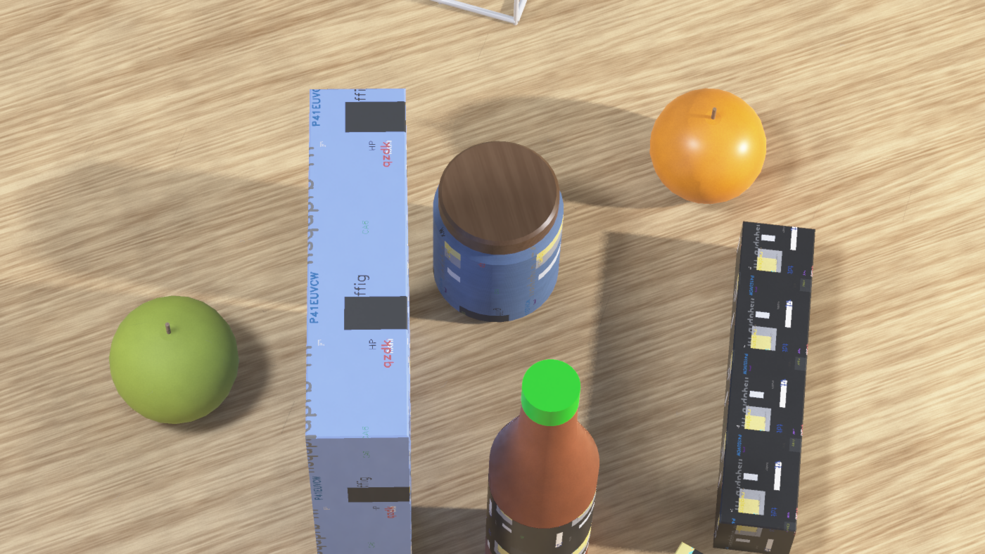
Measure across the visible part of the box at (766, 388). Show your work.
Physical size: about 4.6 cm
Edge pixels: (726, 385), (804, 391)
Apparent size = sqrt((804 - 726)^2 + (391 - 385)^2) = 78 px
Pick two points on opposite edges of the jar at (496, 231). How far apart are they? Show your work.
Physical size: about 7.7 cm
Edge pixels: (433, 231), (561, 231)
Apparent size = 561 - 433 = 128 px
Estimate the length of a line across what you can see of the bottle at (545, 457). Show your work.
Physical size: about 5.9 cm
Edge pixels: (489, 455), (598, 460)
Apparent size = sqrt((598 - 489)^2 + (460 - 455)^2) = 109 px
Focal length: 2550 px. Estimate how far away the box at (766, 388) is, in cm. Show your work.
Distance = focal length * physical size / apparent size = 2550 * 4.6 / 78 = 150.4 cm
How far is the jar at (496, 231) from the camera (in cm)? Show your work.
Distance = focal length * physical size / apparent size = 2550 * 7.7 / 128 = 153.4 cm
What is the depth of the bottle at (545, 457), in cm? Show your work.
Distance = focal length * physical size / apparent size = 2550 * 5.9 / 109 = 138.0 cm
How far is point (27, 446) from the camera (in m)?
1.536
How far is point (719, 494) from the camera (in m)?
1.507
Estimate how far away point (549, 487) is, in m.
1.361
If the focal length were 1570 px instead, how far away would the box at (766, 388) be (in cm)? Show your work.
Distance = focal length * physical size / apparent size = 1570 * 4.6 / 78 = 92.6 cm
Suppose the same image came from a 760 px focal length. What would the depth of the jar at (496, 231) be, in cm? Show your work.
Distance = focal length * physical size / apparent size = 760 * 7.7 / 128 = 45.7 cm
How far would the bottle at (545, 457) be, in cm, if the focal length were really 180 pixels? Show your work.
Distance = focal length * physical size / apparent size = 180 * 5.9 / 109 = 9.7 cm
